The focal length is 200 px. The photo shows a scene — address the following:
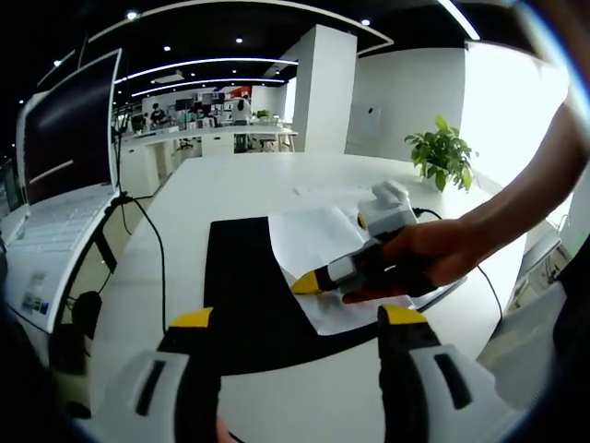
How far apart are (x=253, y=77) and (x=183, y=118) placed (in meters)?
3.188

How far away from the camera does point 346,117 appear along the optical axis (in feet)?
9.042

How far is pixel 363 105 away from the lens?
3020mm

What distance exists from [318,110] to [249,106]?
236.7 cm

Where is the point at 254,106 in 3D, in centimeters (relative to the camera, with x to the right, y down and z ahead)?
(-149.3, -403.3, 586.8)

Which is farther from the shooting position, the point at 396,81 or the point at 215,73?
the point at 215,73

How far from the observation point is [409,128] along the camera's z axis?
7.570ft

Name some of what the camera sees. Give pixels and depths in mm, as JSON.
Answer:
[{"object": "potted plant", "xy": [442, 158], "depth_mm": 673}]

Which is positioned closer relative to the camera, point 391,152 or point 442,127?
point 442,127

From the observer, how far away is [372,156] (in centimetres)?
313.0

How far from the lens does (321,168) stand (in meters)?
0.845

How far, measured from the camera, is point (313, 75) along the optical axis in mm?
2217

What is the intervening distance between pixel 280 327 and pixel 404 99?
10.907 ft

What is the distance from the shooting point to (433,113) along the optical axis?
1.874m

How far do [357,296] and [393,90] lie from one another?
3.443 metres

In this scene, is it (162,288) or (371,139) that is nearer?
(162,288)

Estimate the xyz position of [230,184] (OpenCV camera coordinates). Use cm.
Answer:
(-22.1, -12.3, 60.4)

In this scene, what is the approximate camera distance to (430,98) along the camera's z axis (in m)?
1.821
